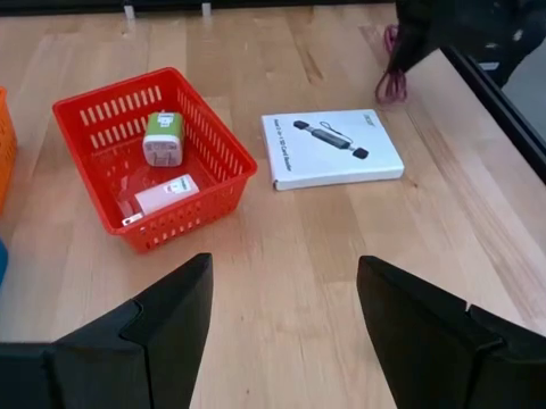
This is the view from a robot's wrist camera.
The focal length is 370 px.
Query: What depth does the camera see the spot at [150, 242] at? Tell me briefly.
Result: 26.7 centimetres or so.
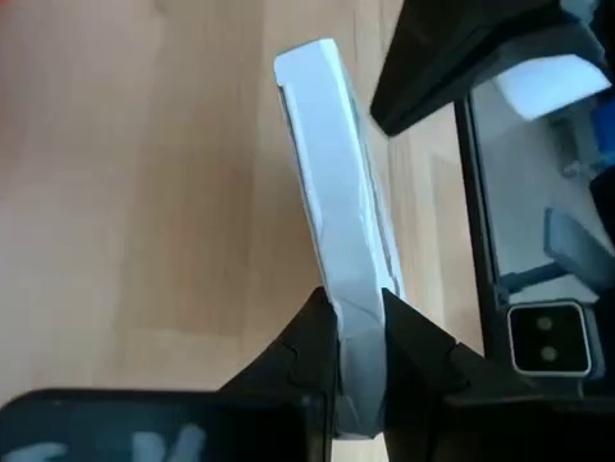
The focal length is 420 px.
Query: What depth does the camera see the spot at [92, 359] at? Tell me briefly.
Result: 11.4 centimetres or so.
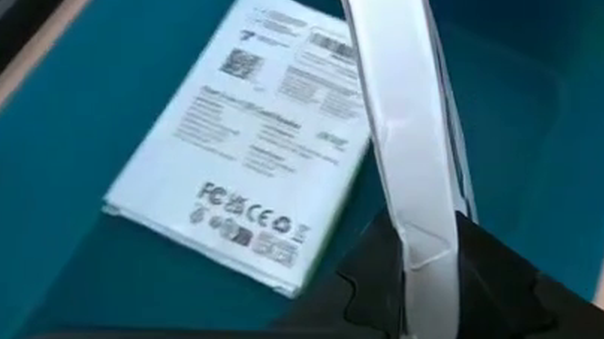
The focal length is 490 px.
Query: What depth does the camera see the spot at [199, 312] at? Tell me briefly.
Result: 19.7 centimetres or so.
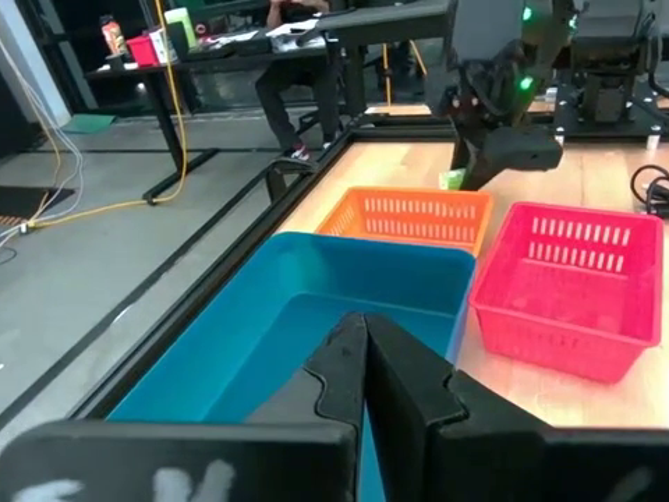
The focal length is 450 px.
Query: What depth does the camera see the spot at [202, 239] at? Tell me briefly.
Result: 230.4 centimetres or so.
